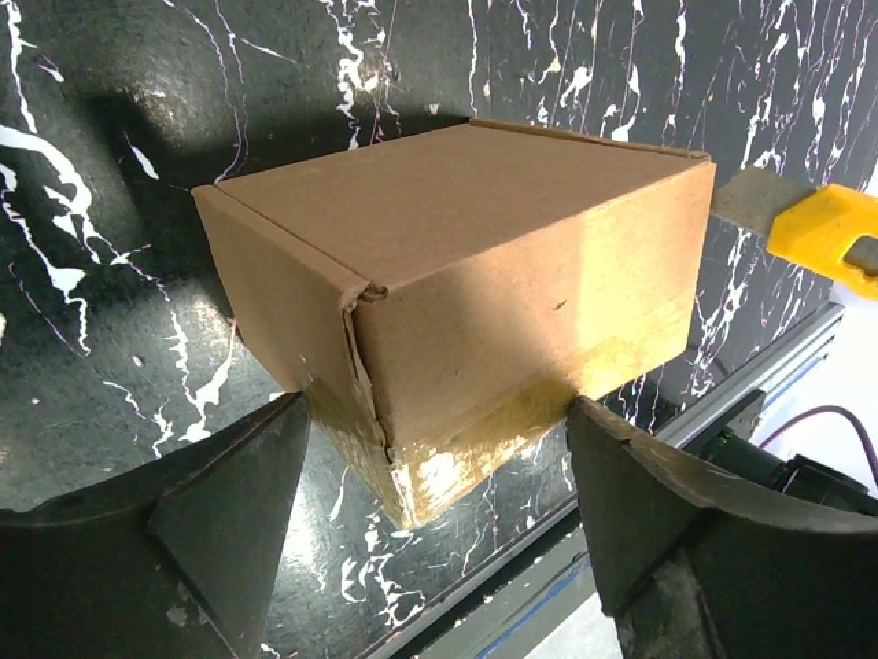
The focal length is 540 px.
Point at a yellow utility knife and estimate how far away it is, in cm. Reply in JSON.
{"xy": [821, 229], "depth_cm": 13.2}
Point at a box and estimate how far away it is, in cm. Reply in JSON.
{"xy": [446, 282], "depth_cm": 9.9}
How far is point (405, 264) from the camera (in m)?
0.099
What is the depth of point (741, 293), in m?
0.453
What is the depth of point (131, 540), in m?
0.065
